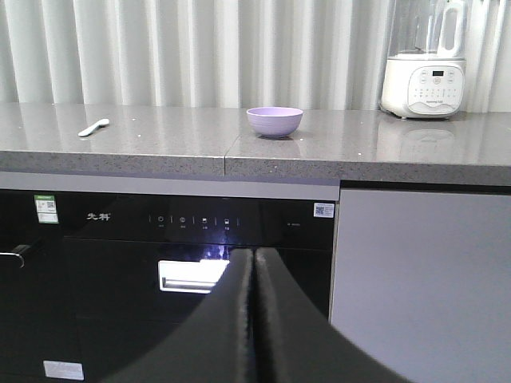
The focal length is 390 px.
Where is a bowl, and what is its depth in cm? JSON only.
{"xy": [272, 121], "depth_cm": 87.7}
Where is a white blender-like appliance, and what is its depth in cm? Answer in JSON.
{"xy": [425, 72], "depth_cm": 107.6}
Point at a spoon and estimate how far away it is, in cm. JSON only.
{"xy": [105, 121], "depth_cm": 104.8}
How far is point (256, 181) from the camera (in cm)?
78.3
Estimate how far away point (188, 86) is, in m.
1.395
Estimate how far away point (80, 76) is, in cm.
146.5
